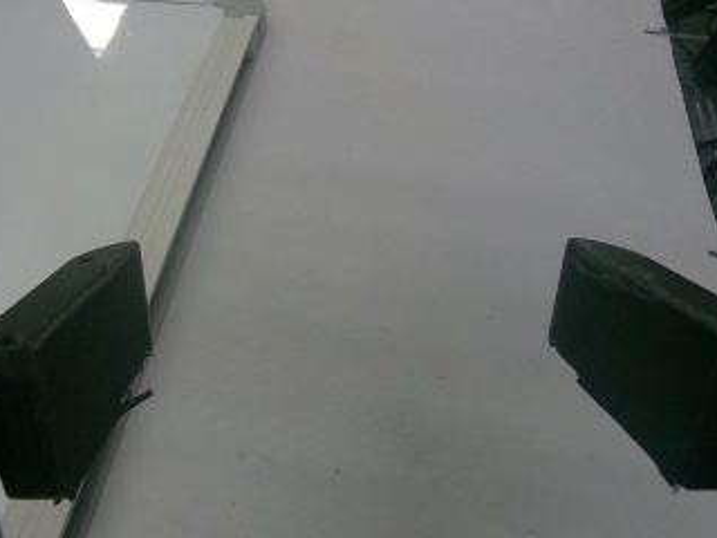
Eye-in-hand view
range to the point at (x=245, y=23) - 8 in.
the point at (x=624, y=442) vs the point at (x=523, y=225) nearer - The point at (x=624, y=442).
the point at (x=480, y=106) depth - 8 in.
